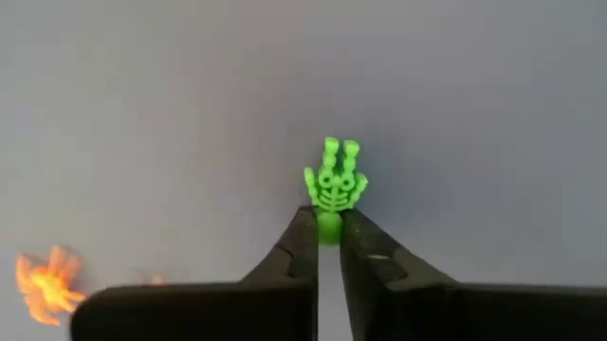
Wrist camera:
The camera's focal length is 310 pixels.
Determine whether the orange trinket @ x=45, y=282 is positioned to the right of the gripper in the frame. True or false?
false

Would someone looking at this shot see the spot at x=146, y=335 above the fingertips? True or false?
False.

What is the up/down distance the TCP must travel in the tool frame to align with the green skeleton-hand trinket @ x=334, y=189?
I'd say 14mm up.

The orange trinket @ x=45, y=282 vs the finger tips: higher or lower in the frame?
In the frame, the orange trinket @ x=45, y=282 appears lower than the finger tips.

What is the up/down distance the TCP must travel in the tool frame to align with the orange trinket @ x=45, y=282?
Shift 43mm down to line up.

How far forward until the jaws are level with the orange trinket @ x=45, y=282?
About 18mm, forward only.

